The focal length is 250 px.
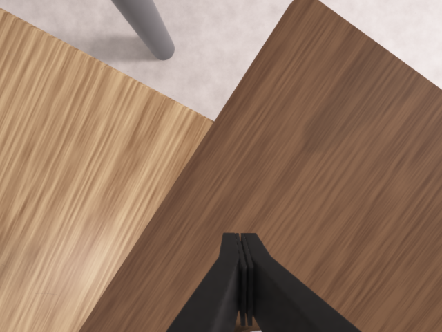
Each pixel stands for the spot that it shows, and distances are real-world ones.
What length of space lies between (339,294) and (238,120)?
0.175m

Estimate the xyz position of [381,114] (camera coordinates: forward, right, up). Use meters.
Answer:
(0.204, 0.130, 0.042)

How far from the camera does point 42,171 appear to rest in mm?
207

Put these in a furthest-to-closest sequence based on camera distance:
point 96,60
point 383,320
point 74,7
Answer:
point 74,7 > point 383,320 > point 96,60

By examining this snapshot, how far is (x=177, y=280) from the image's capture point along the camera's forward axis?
0.713 ft

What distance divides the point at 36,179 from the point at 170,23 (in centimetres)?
93.8

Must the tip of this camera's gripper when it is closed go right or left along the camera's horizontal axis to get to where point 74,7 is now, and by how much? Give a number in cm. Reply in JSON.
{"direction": "left", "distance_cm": 56.4}

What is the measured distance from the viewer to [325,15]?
195mm

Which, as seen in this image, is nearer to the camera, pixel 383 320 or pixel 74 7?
pixel 383 320

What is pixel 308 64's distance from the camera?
0.653 ft

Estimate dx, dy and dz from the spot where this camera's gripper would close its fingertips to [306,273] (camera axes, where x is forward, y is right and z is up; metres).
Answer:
(0.097, 0.065, -0.051)

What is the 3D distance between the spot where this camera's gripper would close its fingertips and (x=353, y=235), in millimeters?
141

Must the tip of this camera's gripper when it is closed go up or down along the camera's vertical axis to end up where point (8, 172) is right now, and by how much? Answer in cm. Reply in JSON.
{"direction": "up", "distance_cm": 3.8}

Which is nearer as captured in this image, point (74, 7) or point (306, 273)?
point (306, 273)

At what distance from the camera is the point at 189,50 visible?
97.2 cm

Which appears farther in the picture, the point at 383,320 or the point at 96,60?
the point at 383,320

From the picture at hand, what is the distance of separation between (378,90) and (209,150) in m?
0.145

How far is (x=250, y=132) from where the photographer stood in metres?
0.204

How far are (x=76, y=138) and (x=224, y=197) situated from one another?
0.130 meters

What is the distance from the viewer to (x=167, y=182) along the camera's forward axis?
0.208 m

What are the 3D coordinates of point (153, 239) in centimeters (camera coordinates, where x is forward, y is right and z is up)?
(21.3, -5.7, -6.3)

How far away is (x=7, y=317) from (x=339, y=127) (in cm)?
32.8

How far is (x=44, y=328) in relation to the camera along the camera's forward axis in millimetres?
221

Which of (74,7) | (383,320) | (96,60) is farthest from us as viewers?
(74,7)

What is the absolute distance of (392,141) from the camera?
0.675ft

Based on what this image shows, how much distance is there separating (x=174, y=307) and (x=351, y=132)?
212mm

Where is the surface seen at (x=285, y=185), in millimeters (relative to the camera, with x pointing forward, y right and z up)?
(209, 54, -16)
